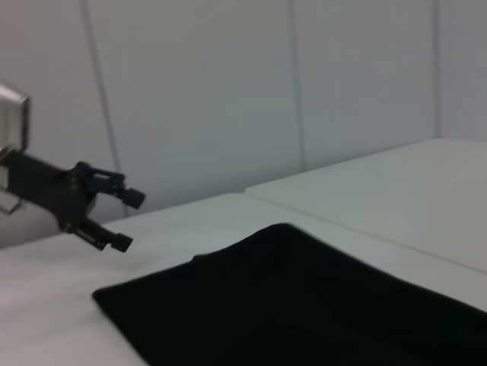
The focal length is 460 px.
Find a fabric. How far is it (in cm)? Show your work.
Position in the image: (278, 297)
Opposite edges: (93, 295), (440, 295)
Apparent span = 440 - 93 = 347 px
Real span ≈ 35.2 cm
Distance = focal length × real span / apparent span = 460 × 35.2 / 347 = 46.7 cm
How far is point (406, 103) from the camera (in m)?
1.118
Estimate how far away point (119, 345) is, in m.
0.412
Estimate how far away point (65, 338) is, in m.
0.435
